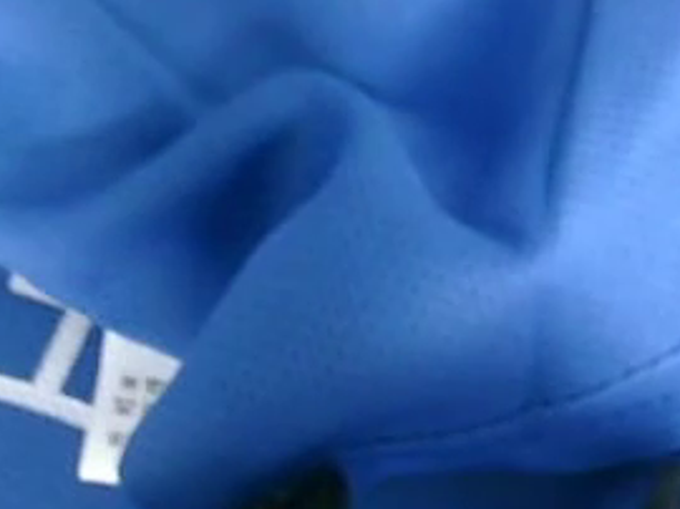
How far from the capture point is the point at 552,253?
12.4cm

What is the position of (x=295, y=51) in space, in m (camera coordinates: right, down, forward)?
(-0.005, -0.026, 0.146)

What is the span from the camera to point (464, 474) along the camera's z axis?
135 mm

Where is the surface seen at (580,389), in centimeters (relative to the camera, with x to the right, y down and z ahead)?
(2.7, 1.5, 12.6)

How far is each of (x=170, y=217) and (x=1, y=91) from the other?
0.084 feet

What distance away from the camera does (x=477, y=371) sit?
0.414 ft

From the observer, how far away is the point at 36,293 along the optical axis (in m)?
0.15

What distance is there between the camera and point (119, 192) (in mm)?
141

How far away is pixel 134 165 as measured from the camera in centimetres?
14.4

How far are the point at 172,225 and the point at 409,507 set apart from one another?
45 millimetres

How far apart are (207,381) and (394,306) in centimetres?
2.2

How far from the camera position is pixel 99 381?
0.481 ft

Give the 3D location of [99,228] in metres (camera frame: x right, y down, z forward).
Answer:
(-0.028, -0.003, 0.141)

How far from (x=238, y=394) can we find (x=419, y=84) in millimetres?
45

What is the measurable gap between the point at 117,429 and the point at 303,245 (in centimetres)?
3.7

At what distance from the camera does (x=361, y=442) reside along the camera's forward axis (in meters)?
0.13

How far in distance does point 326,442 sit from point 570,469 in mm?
30

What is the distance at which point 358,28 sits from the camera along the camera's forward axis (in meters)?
0.14
